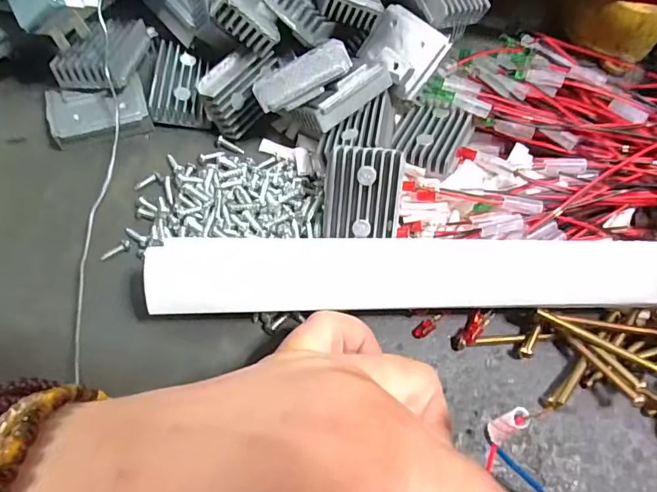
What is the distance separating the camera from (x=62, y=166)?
0.23 m

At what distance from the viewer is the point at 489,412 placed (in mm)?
192

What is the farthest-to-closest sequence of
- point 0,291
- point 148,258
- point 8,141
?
1. point 8,141
2. point 0,291
3. point 148,258

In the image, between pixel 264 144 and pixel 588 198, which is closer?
pixel 588 198

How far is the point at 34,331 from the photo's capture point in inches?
7.87

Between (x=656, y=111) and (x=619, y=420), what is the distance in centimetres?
15.8

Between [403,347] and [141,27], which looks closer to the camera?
[403,347]

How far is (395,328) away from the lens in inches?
8.14

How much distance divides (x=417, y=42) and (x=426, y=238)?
0.315 ft

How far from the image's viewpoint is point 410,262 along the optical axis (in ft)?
0.71

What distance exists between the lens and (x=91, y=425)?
0.362 ft

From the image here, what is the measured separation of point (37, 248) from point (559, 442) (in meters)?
0.24

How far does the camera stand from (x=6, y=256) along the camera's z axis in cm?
21.1

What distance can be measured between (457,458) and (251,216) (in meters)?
0.14

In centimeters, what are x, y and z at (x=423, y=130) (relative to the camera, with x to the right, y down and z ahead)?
(4.6, -5.6, 22.7)

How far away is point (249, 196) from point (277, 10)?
90 millimetres

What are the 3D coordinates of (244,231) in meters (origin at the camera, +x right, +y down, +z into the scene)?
(-0.038, -0.007, 0.213)

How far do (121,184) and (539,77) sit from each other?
221mm

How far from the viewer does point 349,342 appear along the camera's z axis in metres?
0.17

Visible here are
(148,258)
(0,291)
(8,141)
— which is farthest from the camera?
(8,141)

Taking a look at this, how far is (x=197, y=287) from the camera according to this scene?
7.52 inches

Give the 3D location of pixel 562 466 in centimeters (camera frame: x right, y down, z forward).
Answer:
(9.2, 8.7, 18.6)

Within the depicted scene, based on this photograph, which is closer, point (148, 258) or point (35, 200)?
point (148, 258)
